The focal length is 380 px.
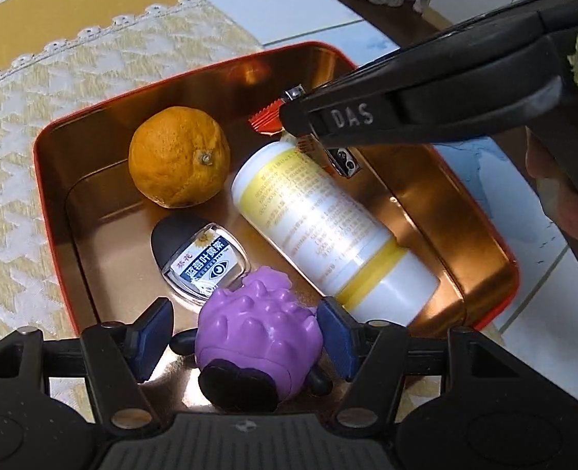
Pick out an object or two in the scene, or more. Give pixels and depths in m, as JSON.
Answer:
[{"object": "red wrapper", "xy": [265, 120], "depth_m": 0.224}, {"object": "purple spiky toy", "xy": [260, 339], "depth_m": 0.129}, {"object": "red tin", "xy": [47, 190], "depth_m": 0.154}]

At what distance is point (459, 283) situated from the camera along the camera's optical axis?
204 millimetres

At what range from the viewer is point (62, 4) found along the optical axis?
307 millimetres

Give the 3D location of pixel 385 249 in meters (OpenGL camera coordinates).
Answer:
(0.042, -0.006, -0.165)

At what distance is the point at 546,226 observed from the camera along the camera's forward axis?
262 millimetres

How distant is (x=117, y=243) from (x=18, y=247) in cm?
6.8

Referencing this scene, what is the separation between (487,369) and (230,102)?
0.198 m

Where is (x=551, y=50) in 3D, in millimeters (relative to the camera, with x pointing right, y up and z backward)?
(68, 44, -72)

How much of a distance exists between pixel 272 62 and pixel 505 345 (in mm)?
224

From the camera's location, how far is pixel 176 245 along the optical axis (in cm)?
18.4

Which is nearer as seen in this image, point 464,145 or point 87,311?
point 87,311

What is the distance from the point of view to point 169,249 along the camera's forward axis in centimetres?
18.4

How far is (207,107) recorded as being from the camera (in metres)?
0.214

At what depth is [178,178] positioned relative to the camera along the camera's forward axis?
6.84 inches

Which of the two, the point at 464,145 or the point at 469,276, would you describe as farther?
the point at 464,145

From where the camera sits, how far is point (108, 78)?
262 mm

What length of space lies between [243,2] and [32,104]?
0.227m

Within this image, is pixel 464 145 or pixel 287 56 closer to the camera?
pixel 287 56
